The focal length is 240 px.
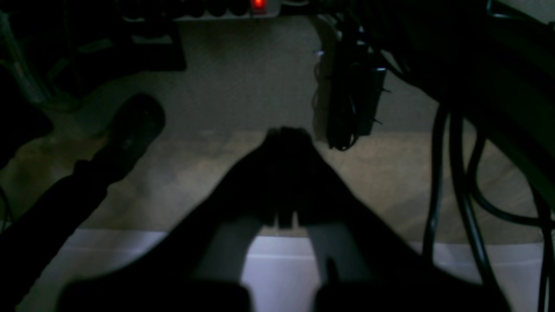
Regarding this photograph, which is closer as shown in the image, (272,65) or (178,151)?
(272,65)

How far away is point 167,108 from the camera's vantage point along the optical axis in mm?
572

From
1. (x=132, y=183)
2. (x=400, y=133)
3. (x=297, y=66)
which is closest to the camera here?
(x=297, y=66)

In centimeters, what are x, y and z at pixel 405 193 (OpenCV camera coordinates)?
(39.1, 11.2, 74.4)

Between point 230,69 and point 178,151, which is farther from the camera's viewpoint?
point 178,151

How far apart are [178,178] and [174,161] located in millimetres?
67

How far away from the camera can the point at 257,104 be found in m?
0.559

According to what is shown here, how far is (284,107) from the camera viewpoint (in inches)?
22.09

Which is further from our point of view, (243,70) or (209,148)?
(209,148)

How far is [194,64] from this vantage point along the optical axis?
1.666ft

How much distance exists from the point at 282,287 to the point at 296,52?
65.6 centimetres

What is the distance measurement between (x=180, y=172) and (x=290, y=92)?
0.409 m

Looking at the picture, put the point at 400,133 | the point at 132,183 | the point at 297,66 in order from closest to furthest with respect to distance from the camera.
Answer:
the point at 297,66 → the point at 400,133 → the point at 132,183

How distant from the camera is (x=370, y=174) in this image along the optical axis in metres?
0.707

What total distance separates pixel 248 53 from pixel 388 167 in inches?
19.38

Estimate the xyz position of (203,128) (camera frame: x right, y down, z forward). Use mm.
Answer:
(-202, -75, 604)

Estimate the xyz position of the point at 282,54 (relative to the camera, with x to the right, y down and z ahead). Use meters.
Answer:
(0.001, -0.216, 0.488)

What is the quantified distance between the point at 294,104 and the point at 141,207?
0.633 m

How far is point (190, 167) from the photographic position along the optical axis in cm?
68.3

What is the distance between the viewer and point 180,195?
0.758m

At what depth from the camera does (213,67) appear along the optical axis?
0.511m

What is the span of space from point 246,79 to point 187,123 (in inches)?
7.72

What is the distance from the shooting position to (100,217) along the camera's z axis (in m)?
0.833
